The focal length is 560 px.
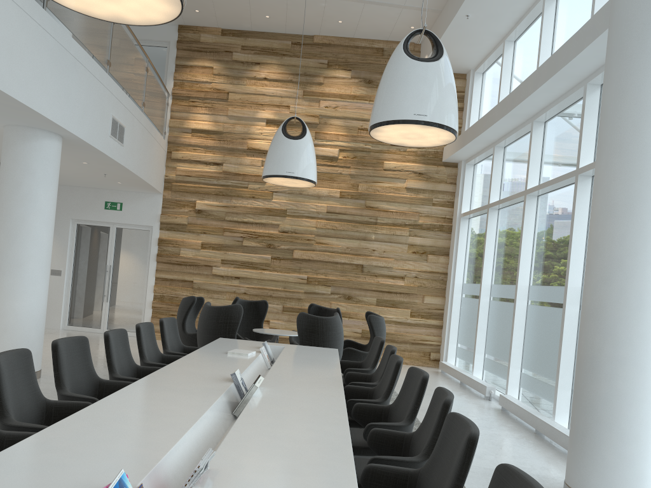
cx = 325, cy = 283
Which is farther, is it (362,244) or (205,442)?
(362,244)

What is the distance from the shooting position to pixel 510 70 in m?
9.87

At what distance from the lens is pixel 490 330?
9.70 m

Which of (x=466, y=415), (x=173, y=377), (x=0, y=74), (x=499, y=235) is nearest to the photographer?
(x=173, y=377)

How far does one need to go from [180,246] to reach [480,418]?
733cm

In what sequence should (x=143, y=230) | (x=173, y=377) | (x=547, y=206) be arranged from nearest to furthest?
(x=173, y=377) → (x=547, y=206) → (x=143, y=230)

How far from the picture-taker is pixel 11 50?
5.48 metres

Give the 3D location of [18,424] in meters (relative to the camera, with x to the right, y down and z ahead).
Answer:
(-1.71, 0.79, 3.14)

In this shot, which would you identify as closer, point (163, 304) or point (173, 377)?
point (173, 377)

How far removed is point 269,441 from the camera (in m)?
2.87

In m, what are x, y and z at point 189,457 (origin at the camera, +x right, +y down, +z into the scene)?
(-0.67, 0.86, 2.76)

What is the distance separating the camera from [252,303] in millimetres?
10351

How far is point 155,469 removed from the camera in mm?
2342

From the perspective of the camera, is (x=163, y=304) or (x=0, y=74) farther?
(x=163, y=304)

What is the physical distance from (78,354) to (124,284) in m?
8.22

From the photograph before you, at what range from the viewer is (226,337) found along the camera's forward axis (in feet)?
24.9

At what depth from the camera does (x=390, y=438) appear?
12.2ft

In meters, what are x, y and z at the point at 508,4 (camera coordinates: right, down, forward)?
(2.87, -4.35, 8.81)

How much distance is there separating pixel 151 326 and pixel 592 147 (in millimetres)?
5479

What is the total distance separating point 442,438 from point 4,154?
253 inches

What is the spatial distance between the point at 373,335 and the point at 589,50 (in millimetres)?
4708

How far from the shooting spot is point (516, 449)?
5947 mm

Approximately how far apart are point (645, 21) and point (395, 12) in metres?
7.00
